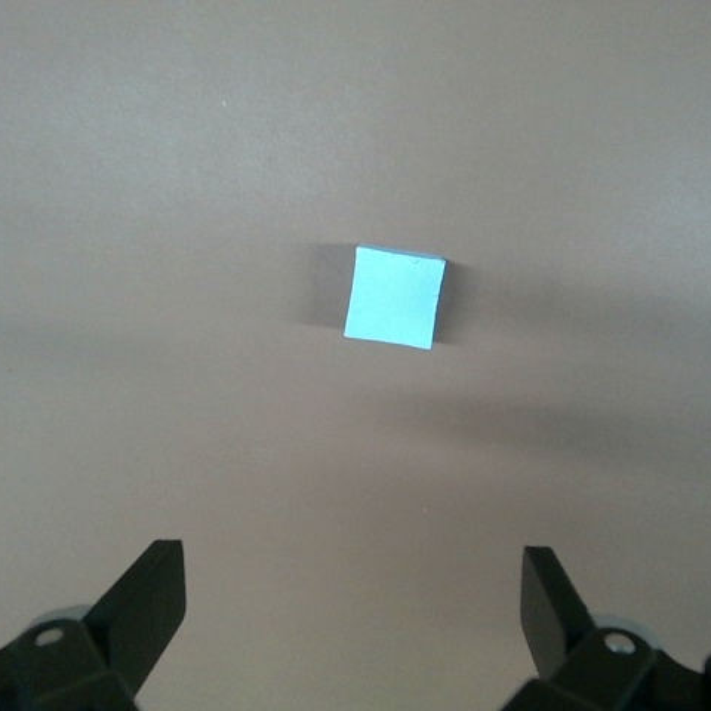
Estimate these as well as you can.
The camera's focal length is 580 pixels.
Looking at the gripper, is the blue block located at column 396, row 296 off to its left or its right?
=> Right
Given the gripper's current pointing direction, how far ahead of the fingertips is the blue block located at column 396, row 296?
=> 21.8 centimeters
